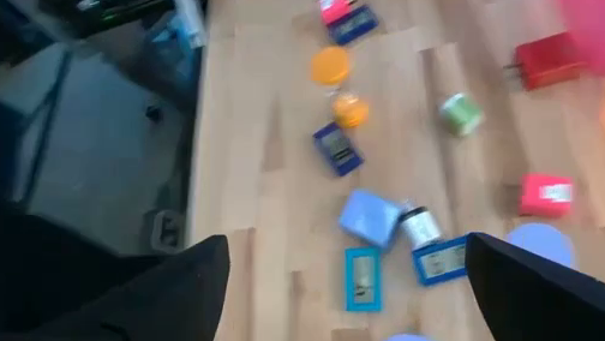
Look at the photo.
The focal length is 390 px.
Depth to the pale blue block located at [370, 217], please. In mm, please. No need to be exact. Leave out the unit.
395

Find the depth of the spot at [517, 167]. In mm, please. No need to be exact. Leave out the unit.
390

What depth does the camera see the teal flat rectangle located at [363, 280] at (mm)? No need to be exact. Leave out the unit.
387

What distance is the small green roll located at [459, 113] from the camera at (mm)? No need to be exact. Leave out the unit.
405

In terms of distance to the camera, which is greater: the spot at [39, 51] or the pink block located at [546, 192]?
spot at [39, 51]

I want to know how far the spot at [9, 89] is from the camera. In mm, please. No need to be exact. Leave out the unit.
2388

